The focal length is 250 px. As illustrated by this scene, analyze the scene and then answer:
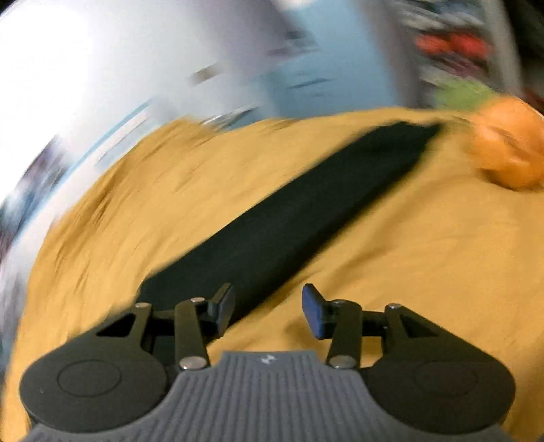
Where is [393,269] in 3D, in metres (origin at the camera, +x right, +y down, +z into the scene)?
(0.094, 0.030, 0.179)

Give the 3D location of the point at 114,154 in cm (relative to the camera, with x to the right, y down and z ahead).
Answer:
(-113.6, -55.1, 152.8)

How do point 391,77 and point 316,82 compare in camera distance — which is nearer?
point 391,77

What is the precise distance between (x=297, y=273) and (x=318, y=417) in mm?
186

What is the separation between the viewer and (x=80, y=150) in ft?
4.650

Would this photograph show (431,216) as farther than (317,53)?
No

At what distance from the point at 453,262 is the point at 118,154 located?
194.5 cm

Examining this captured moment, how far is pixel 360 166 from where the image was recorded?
28.0 cm

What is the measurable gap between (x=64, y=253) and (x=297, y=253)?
1537 mm

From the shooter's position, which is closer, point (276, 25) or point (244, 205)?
point (244, 205)

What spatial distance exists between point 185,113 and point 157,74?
402 mm

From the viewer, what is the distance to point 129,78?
1.421 meters

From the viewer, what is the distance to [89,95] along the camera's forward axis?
1.310 m

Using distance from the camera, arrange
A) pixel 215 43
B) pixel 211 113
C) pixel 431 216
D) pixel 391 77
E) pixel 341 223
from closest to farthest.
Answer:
1. pixel 431 216
2. pixel 341 223
3. pixel 391 77
4. pixel 215 43
5. pixel 211 113

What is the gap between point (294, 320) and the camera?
0.193 m

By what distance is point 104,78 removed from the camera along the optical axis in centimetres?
131.8

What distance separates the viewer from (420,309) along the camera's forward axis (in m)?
0.144

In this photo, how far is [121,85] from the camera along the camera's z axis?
1.415m

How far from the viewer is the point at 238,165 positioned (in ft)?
1.833

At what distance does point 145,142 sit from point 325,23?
4.273ft

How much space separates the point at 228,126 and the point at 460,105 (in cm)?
138.8

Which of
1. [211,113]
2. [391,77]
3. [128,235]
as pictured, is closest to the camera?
[128,235]

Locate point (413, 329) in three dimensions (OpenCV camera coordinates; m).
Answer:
(0.049, 0.034, 0.074)
